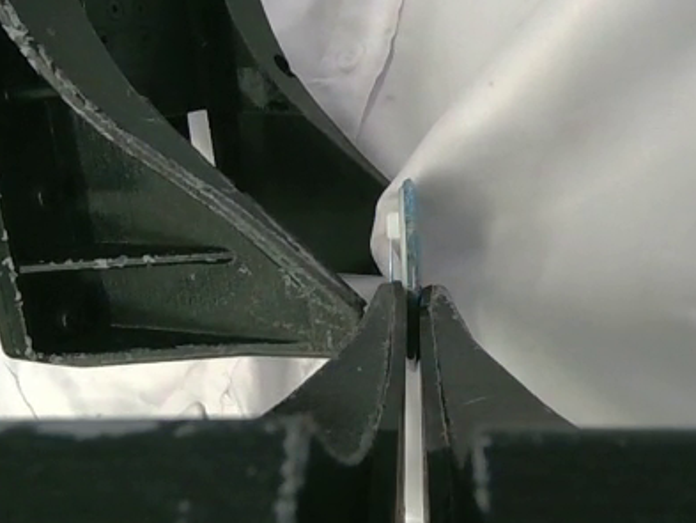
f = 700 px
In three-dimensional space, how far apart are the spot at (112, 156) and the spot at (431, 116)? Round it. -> 10 cm
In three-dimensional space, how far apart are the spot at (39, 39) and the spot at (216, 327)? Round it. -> 7 cm
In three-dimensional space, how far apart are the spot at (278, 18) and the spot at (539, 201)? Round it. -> 16 cm
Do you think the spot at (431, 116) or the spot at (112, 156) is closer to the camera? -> the spot at (112, 156)
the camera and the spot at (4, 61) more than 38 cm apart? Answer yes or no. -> no
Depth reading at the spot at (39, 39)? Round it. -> 14 cm
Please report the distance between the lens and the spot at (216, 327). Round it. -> 16 cm
